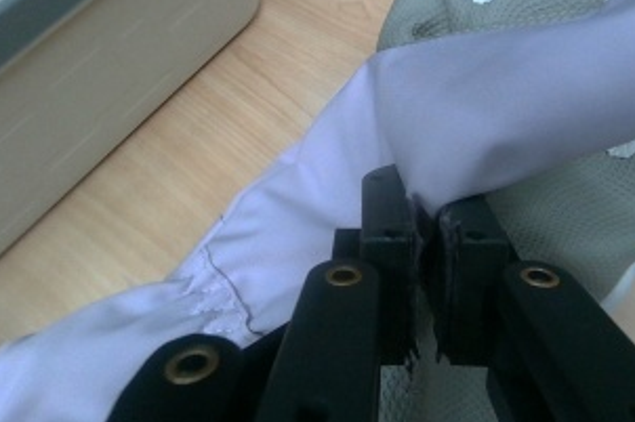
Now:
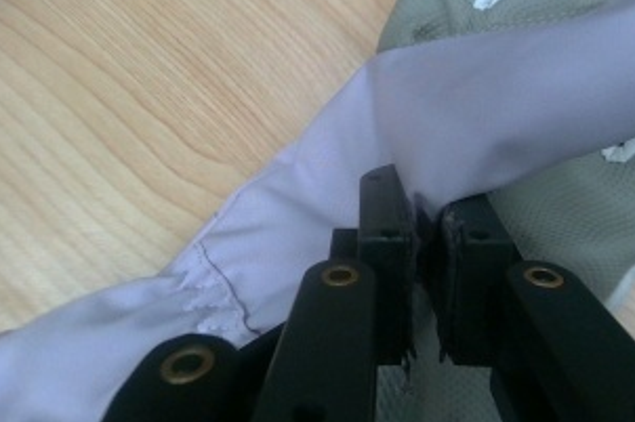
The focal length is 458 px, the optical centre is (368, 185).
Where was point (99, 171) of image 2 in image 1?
hidden
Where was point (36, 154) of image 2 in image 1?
hidden
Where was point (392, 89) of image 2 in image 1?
moved
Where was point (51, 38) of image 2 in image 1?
[170, 259]
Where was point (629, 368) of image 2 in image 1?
on the gripper
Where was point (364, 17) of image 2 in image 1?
hidden
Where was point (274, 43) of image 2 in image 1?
hidden
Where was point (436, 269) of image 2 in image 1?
on the gripper
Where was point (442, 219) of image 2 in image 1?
on the gripper
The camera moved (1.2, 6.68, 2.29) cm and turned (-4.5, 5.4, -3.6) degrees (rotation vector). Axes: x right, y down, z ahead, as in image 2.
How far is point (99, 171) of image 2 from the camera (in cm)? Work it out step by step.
In image 1: hidden, so can't triangulate
Estimated depth ≈ 15.3 cm
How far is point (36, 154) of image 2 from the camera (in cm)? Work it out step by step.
In image 1: hidden, so can't triangulate
Estimated depth ≈ 15.5 cm
